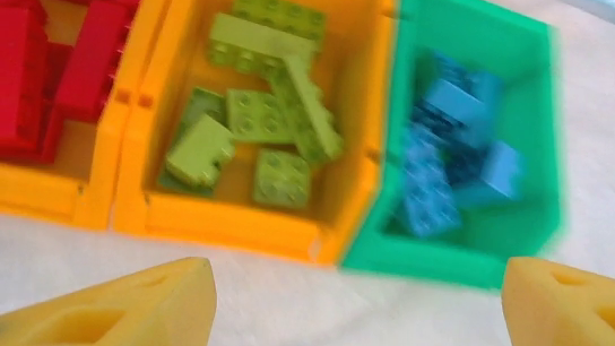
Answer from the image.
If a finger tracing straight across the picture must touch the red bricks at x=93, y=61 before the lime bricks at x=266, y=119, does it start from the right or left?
Left
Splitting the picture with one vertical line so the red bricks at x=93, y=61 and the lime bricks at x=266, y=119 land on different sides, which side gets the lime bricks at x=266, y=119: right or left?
Right
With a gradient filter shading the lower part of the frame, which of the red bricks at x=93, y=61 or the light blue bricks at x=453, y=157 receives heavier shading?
The light blue bricks
